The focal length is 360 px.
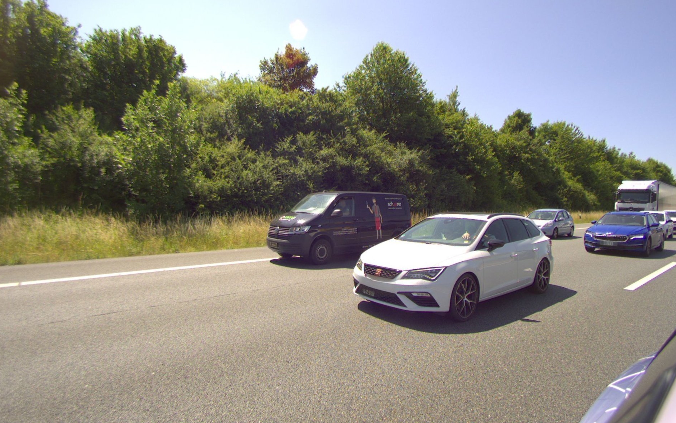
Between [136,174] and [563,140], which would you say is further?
[563,140]

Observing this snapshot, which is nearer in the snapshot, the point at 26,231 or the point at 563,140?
the point at 26,231

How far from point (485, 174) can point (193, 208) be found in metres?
23.8

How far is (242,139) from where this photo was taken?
21.4 metres

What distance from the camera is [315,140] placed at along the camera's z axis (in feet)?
76.0

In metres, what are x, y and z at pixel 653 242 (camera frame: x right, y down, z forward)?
(10.63, 0.99, 12.19)

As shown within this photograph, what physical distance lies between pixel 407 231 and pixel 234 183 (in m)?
12.9

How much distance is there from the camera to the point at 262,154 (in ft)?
62.8

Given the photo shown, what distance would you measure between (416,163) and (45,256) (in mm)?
20653

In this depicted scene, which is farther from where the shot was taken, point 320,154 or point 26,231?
point 320,154

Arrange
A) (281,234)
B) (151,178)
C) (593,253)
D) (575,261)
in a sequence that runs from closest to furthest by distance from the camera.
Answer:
1. (281,234)
2. (575,261)
3. (593,253)
4. (151,178)

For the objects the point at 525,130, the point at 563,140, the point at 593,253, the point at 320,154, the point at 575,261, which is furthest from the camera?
the point at 563,140

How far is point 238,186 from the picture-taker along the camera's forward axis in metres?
17.7

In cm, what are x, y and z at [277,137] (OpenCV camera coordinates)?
(-389, -460, 2301)

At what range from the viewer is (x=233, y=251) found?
11712mm

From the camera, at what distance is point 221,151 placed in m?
18.8

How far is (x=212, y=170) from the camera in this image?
17420 millimetres

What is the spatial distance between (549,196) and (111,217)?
159ft

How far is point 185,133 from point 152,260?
36.4 feet

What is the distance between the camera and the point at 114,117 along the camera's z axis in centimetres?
1979

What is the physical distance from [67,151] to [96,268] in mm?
9532

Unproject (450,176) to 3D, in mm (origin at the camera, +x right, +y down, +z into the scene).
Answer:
(9265, -2784, 29383)

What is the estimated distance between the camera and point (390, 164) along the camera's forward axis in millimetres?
23430
